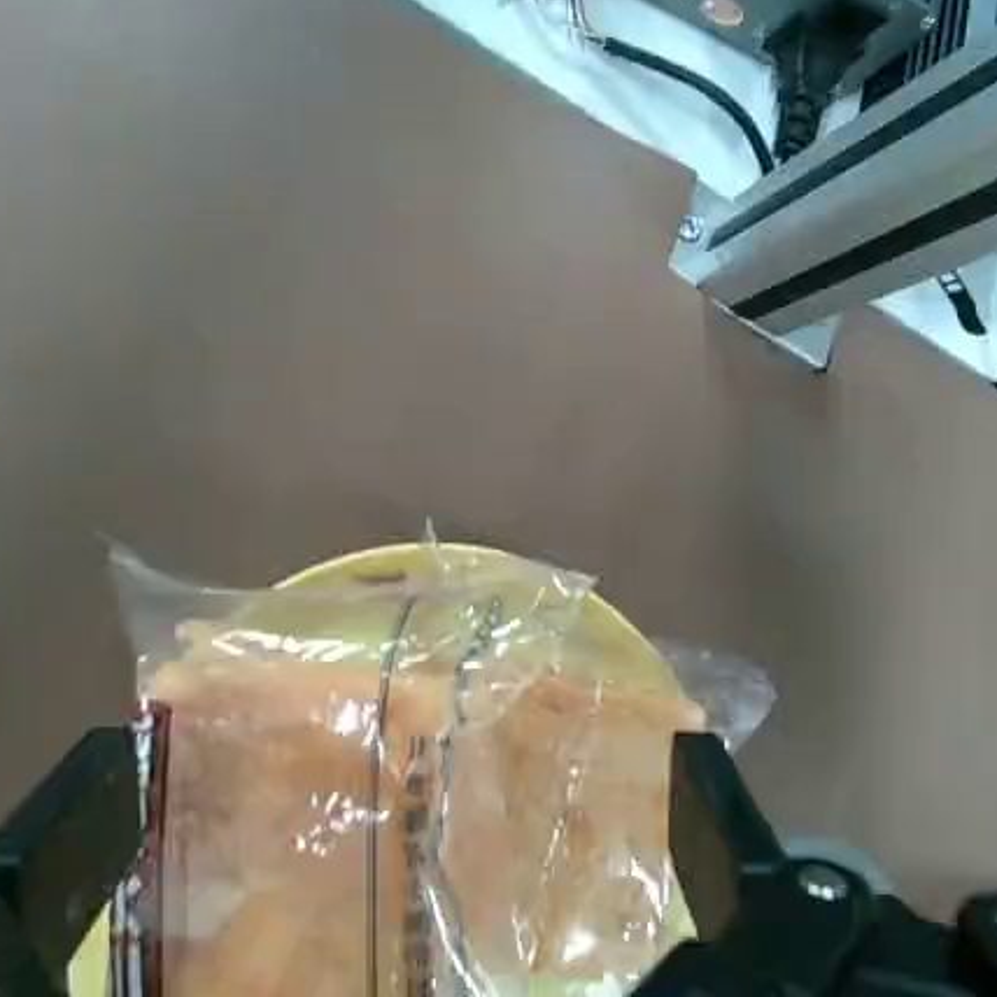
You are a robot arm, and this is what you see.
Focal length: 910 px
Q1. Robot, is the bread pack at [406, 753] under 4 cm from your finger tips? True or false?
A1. True.

